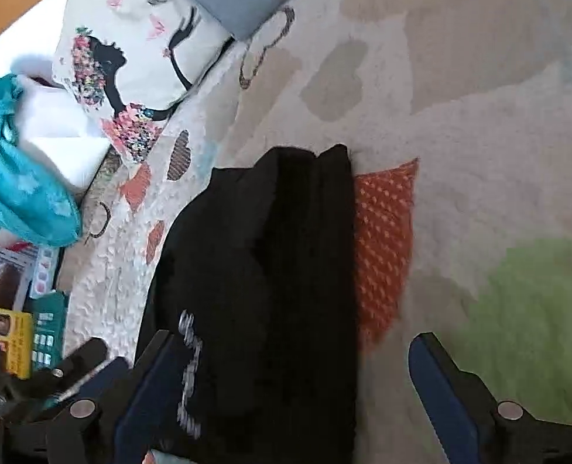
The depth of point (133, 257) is 529 mm.
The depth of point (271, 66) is 333 mm.
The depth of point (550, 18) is 119 mm.
